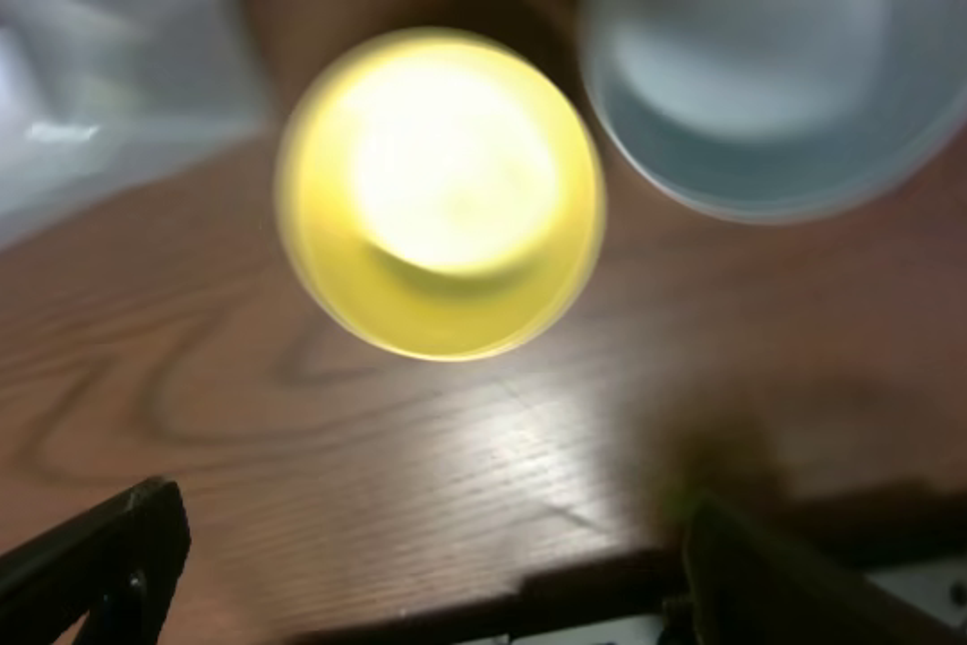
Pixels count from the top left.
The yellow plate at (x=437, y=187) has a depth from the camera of 0.26 metres.
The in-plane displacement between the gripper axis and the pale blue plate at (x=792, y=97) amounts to 0.14 metres right and 0.06 metres up.
